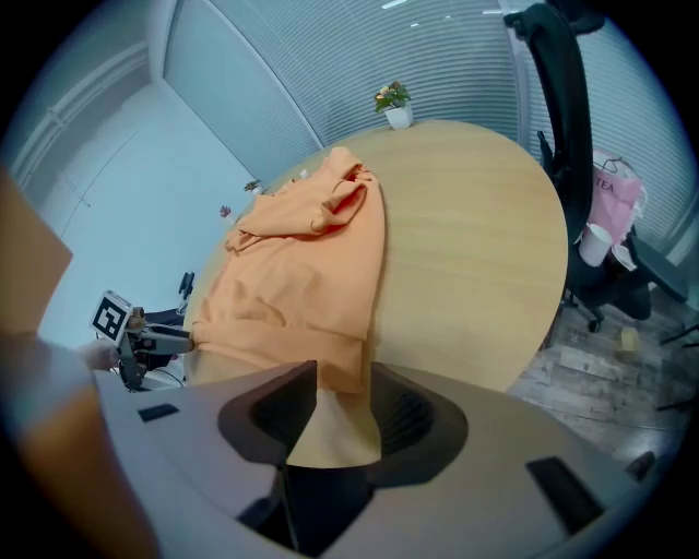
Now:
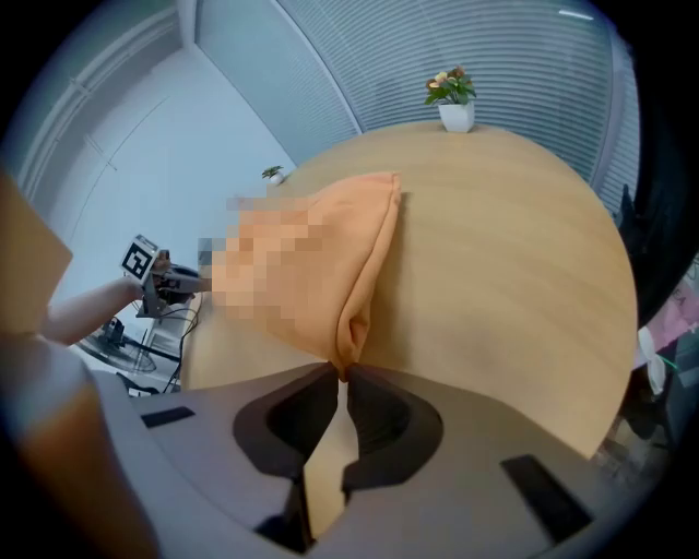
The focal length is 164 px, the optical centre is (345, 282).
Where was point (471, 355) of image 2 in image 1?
[439, 208]
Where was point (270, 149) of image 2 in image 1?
[240, 177]
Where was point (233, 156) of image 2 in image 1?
[204, 186]
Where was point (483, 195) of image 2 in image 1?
[422, 153]
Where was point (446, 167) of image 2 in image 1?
[396, 148]
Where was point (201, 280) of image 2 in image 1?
moved
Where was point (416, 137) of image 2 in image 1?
[371, 138]
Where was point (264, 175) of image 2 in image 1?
[246, 188]
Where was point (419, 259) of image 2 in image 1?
[392, 186]
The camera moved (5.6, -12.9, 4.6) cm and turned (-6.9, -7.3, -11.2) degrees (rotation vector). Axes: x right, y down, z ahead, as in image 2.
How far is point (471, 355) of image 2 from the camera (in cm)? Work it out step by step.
Same point in image 1: (439, 208)
Lens distortion: too large to triangulate
Depth by eye: about 9.3 cm
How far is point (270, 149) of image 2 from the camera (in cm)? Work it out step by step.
Same point in image 1: (240, 177)
Lens distortion: too large to triangulate
Depth by eye: about 134.1 cm
